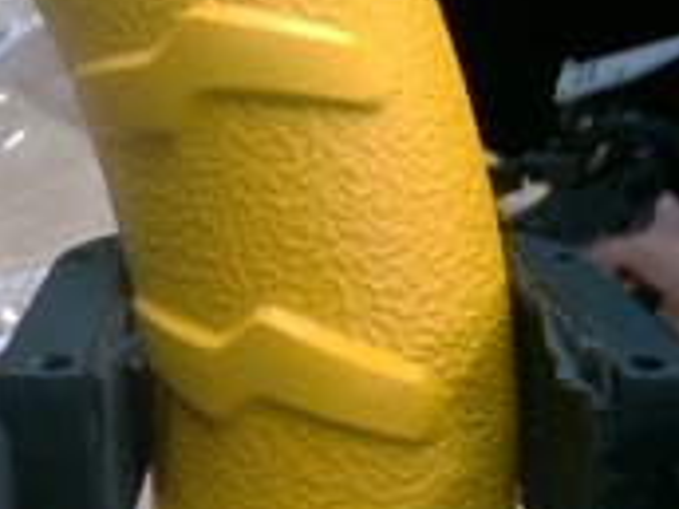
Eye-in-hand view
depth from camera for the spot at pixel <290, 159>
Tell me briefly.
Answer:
The estimated depth of the spot at pixel <290, 159> from the camera is 81 mm.
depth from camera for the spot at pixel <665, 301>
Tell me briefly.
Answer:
The estimated depth of the spot at pixel <665, 301> from the camera is 545 mm.
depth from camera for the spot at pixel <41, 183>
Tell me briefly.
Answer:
The estimated depth of the spot at pixel <41, 183> from the camera is 470 mm.
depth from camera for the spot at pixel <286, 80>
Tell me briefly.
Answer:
The estimated depth of the spot at pixel <286, 80> from the camera is 81 mm.
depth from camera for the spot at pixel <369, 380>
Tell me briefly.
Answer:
The estimated depth of the spot at pixel <369, 380> from the camera is 80 mm.
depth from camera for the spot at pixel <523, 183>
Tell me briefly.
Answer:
The estimated depth of the spot at pixel <523, 183> from the camera is 600 mm.
